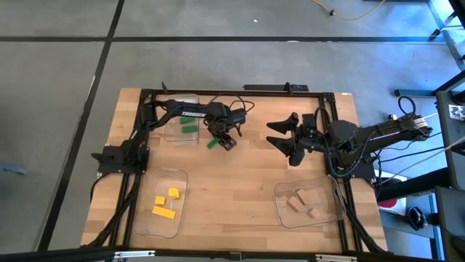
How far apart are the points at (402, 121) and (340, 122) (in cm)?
23.1
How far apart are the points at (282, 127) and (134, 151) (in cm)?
57.2
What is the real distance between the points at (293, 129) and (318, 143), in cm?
8.5
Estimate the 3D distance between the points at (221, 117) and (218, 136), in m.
0.17
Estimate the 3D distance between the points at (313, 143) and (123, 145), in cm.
71.7
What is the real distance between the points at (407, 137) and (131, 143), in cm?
94.6
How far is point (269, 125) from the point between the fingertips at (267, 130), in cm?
3.1
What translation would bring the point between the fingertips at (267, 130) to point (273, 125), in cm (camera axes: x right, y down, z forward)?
2.4, -1.6, 2.3
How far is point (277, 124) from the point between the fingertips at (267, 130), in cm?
4.4
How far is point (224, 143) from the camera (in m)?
0.98
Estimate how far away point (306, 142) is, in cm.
66.7
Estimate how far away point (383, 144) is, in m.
0.81
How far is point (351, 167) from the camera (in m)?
0.92
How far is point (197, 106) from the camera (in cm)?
80.1
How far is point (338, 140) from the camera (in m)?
0.61
